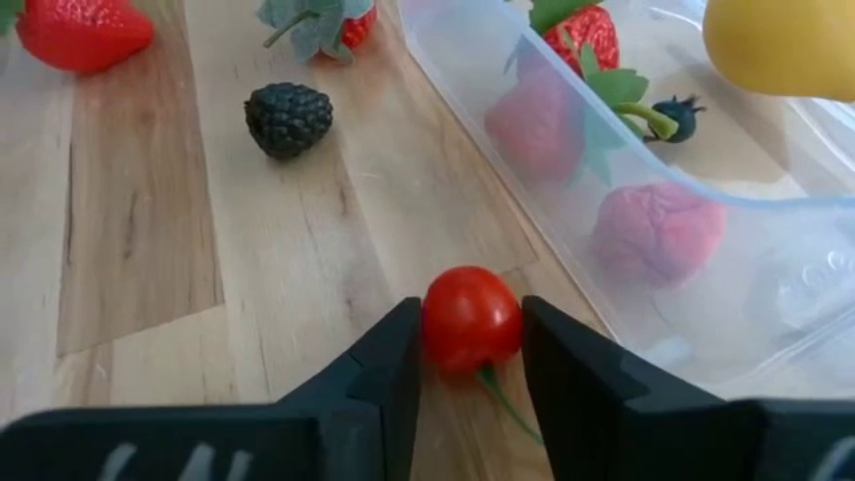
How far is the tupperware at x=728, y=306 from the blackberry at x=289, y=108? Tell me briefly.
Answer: Approximately 0.14 m.
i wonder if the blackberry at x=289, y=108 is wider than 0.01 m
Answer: yes
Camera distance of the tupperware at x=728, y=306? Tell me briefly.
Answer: I'd estimate 0.12 m.
